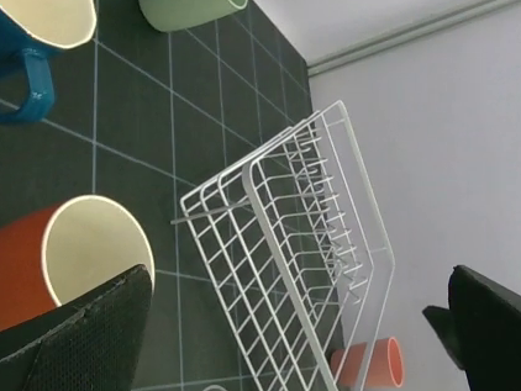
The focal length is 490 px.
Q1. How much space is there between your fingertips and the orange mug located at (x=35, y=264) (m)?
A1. Around 0.167m

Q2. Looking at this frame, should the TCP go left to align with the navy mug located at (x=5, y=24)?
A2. Yes

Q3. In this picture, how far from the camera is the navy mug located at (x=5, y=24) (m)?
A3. Around 0.249m

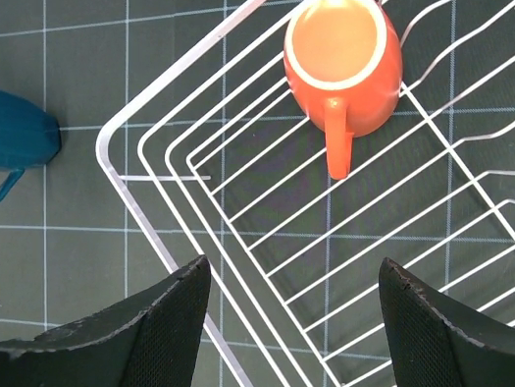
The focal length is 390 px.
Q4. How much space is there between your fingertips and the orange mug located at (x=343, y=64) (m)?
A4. Around 0.127m

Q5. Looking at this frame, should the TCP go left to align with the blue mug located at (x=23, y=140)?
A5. Yes

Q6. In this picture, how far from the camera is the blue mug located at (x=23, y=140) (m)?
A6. Around 0.364m

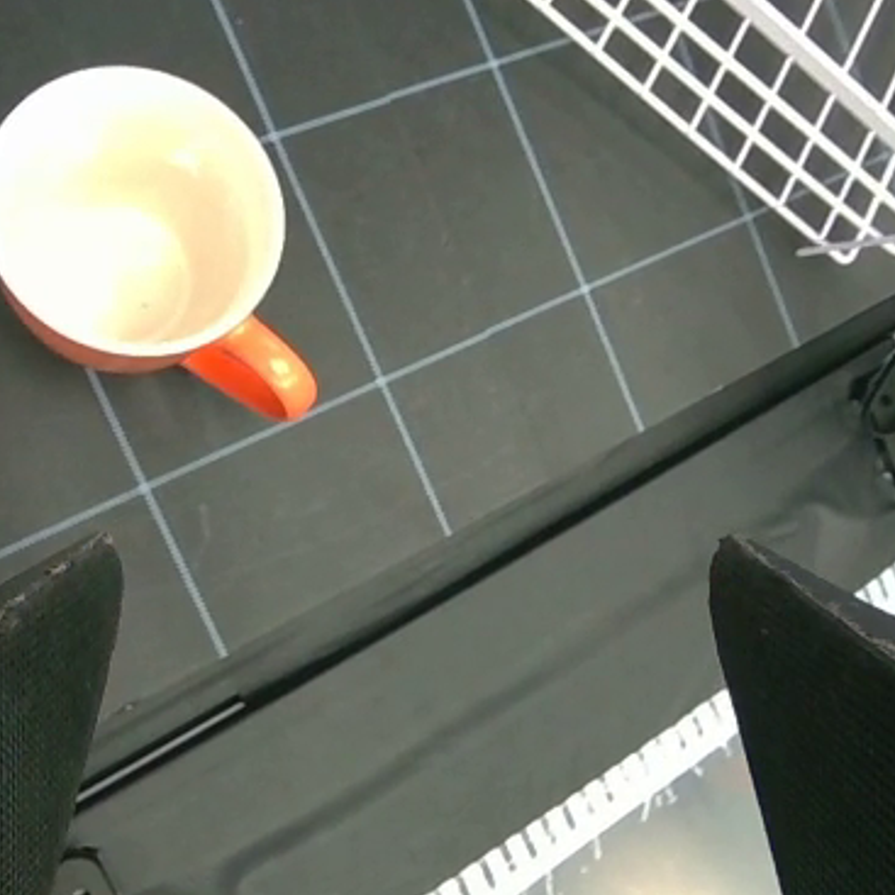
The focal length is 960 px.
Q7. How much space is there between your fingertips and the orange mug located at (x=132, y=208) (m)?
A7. Around 0.252m

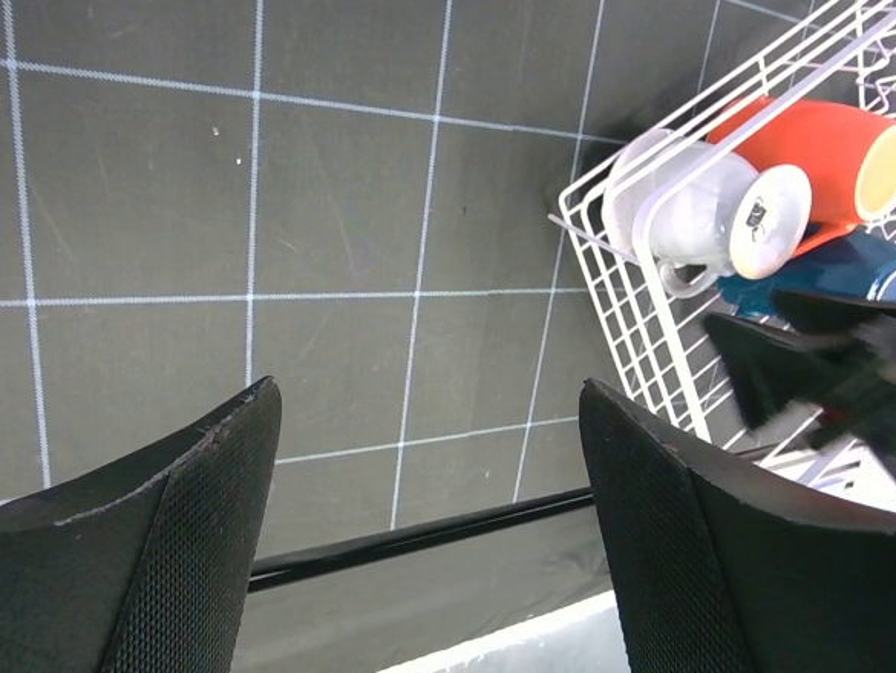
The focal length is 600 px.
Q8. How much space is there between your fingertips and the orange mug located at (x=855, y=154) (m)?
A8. Around 0.333m

